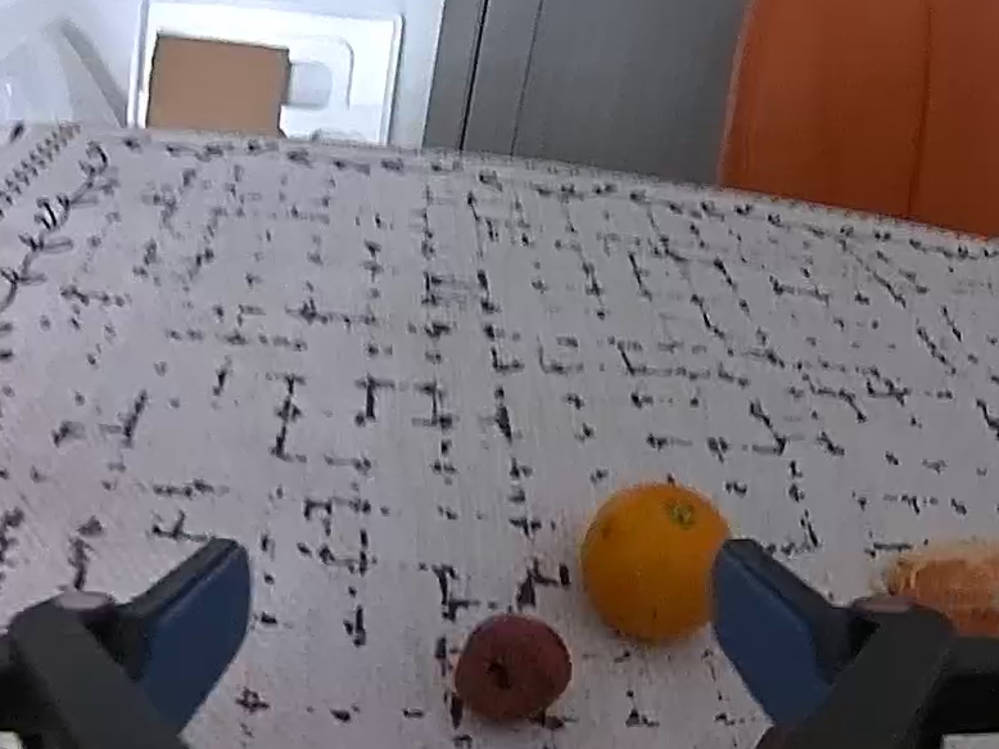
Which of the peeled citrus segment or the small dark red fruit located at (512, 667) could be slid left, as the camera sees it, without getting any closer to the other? the small dark red fruit
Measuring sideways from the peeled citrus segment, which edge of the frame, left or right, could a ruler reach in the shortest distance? right
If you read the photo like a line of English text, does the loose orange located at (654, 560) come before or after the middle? after
